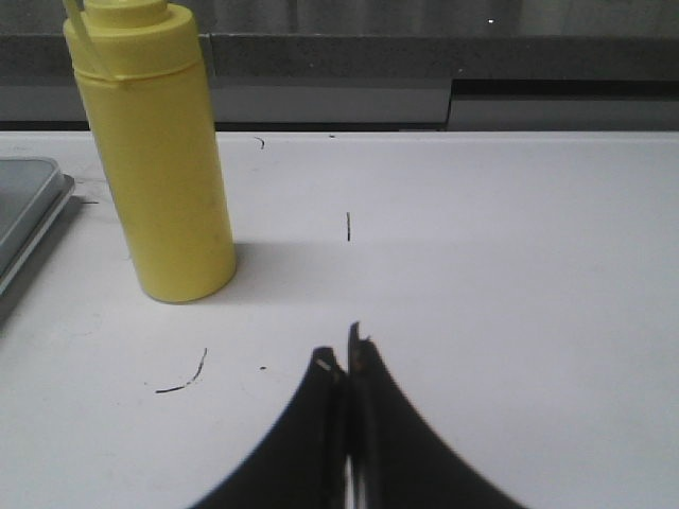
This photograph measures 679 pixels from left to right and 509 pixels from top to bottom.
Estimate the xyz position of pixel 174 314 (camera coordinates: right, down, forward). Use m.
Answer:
(-0.098, 0.044, 0.318)

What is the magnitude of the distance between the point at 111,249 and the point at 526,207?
0.314 m

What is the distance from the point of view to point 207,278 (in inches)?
12.32

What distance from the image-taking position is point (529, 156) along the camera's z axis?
1.592 ft

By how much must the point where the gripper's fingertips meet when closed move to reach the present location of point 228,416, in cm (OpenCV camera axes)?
(-5.7, 5.5, 14.5)

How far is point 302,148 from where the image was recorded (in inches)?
19.58

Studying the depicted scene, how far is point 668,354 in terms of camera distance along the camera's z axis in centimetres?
29.4

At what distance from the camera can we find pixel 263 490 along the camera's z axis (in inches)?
2.51

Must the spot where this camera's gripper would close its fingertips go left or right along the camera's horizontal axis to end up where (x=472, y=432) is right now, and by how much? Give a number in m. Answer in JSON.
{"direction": "right", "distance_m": 0.063}

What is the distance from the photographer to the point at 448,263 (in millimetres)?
359

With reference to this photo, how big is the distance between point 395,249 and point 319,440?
0.987 feet

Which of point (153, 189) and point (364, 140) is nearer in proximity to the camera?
point (153, 189)

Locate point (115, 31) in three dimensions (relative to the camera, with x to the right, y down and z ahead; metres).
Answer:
(-0.095, -0.091, 0.227)

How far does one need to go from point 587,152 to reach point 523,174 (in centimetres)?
8.2

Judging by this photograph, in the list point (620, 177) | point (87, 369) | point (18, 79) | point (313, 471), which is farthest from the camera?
point (18, 79)

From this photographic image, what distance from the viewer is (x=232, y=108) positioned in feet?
1.680

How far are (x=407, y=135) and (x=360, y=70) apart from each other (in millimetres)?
80

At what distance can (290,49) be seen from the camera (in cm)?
47.1

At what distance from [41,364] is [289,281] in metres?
0.147

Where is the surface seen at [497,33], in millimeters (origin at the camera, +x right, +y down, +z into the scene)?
(144, -188, 473)

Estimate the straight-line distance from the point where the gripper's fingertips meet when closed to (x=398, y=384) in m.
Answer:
0.169

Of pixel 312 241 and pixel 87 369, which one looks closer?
pixel 87 369

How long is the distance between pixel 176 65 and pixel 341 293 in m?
0.167

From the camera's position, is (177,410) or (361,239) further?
(361,239)

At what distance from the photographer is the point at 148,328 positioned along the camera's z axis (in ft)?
1.014

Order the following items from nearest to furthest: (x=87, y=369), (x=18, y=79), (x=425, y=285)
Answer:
(x=87, y=369)
(x=425, y=285)
(x=18, y=79)

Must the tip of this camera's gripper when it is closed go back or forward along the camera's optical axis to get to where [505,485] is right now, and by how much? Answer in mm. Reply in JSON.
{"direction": "forward", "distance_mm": 117}
